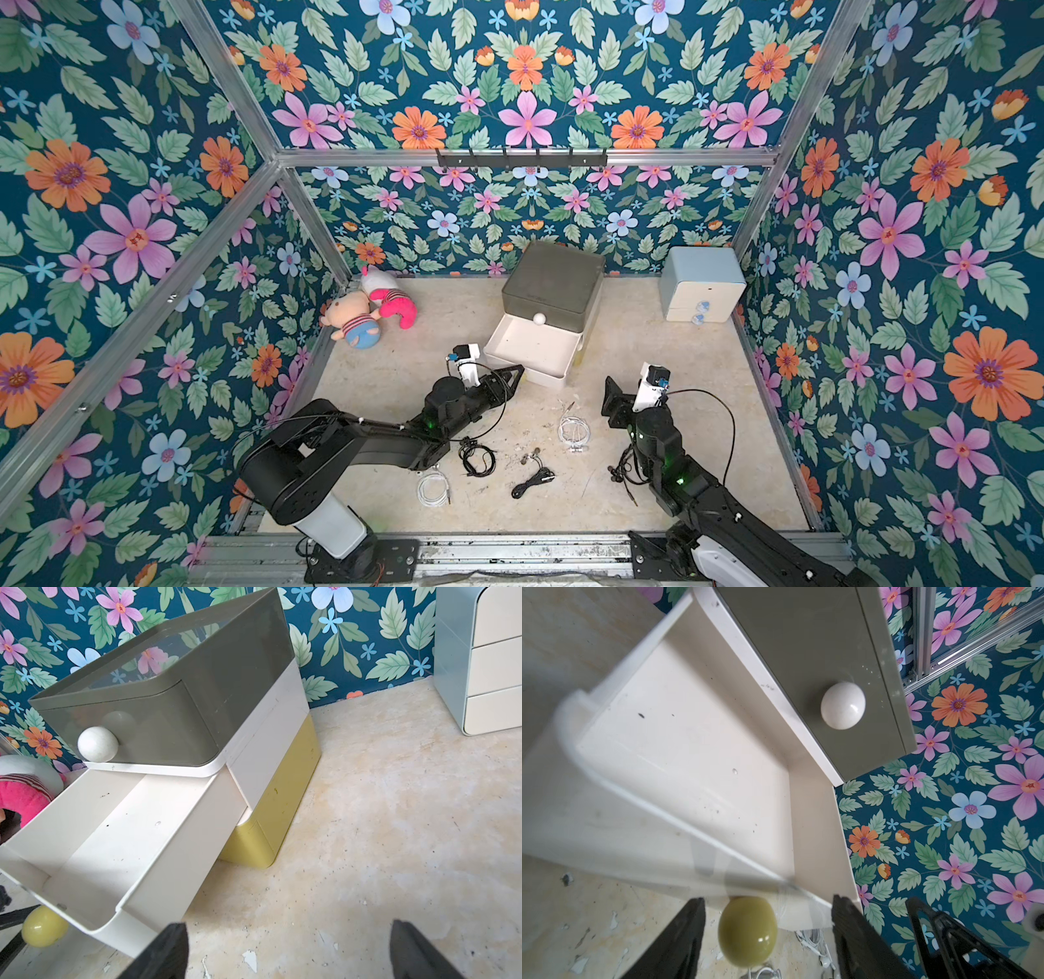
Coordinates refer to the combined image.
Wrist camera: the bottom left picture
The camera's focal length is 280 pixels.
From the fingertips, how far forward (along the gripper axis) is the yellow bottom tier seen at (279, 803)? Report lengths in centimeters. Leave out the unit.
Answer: 21.1
